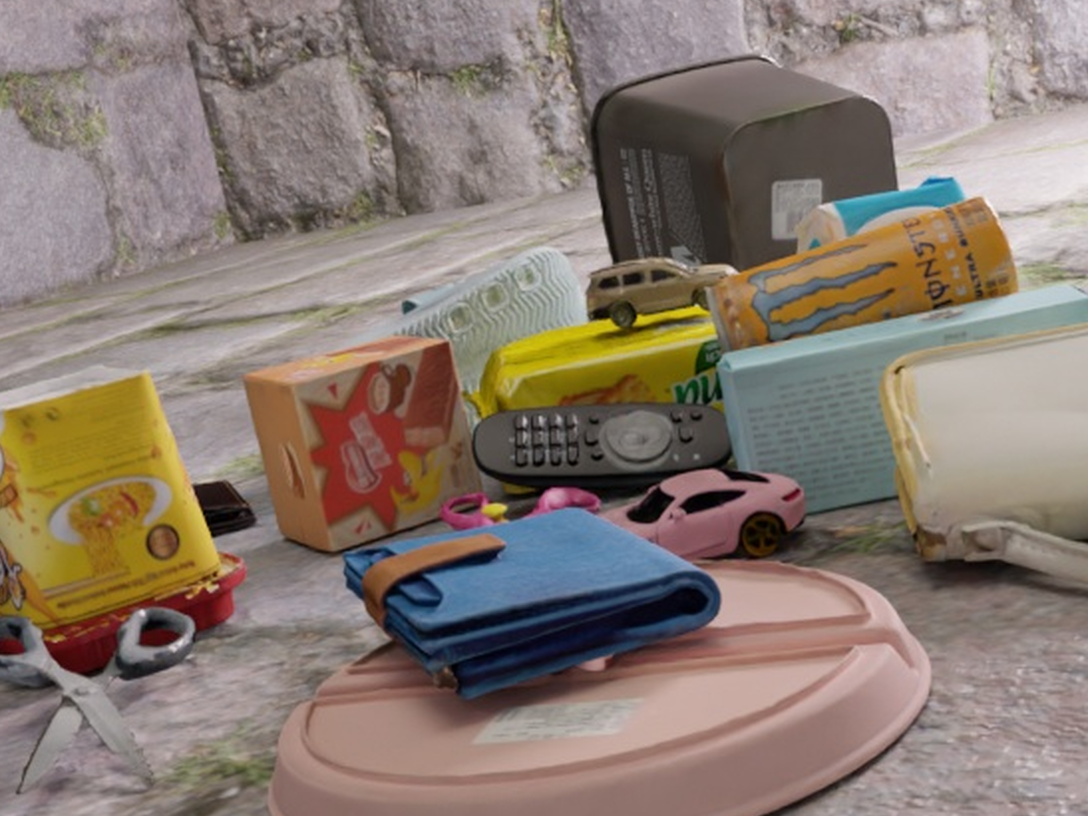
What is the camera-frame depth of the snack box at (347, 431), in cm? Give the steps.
Edges: (263, 466), (467, 416)
True size across the view: about 11.3 cm
Apparent size = sqrt((467 - 263)^2 + (466 - 416)^2) = 210 px
Focal length: about 1830 px
Depth = focal length * true size / apparent size = 1830 * 11.3 / 210 = 98.5 cm
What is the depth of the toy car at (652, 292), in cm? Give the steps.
Edges: (587, 314), (732, 268)
True size across the view: about 8.8 cm
Apparent size = sqrt((732 - 587)^2 + (314 - 268)^2) = 152 px
Depth = focal length * true size / apparent size = 1830 * 8.8 / 152 = 105.9 cm
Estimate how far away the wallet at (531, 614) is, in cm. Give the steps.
Edges: (386, 633), (705, 571)
True size across the view: about 11.6 cm
Apparent size = sqrt((705 - 386)^2 + (633 - 571)^2) = 325 px
Depth = focal length * true size / apparent size = 1830 * 11.6 / 325 = 65.3 cm
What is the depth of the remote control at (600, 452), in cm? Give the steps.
Edges: (472, 451), (731, 443)
True size across the view: about 13.5 cm
Apparent size = sqrt((731 - 472)^2 + (451 - 443)^2) = 259 px
Depth = focal length * true size / apparent size = 1830 * 13.5 / 259 = 95.4 cm
